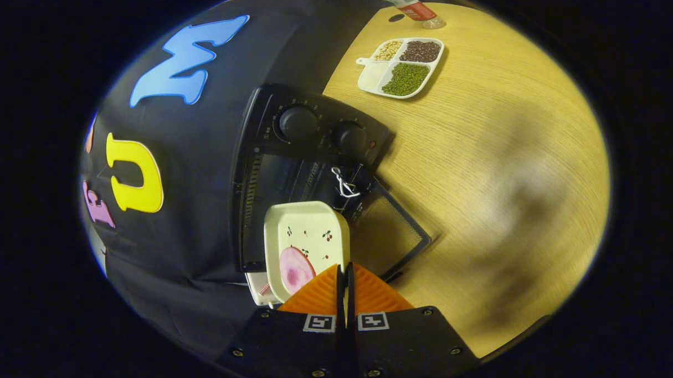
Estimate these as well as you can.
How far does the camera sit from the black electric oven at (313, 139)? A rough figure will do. around 0.18 m
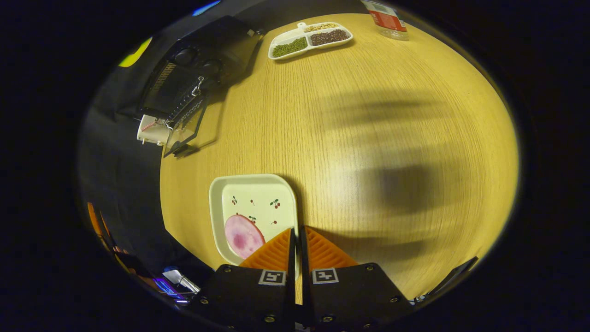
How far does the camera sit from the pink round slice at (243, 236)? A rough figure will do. around 0.17 m
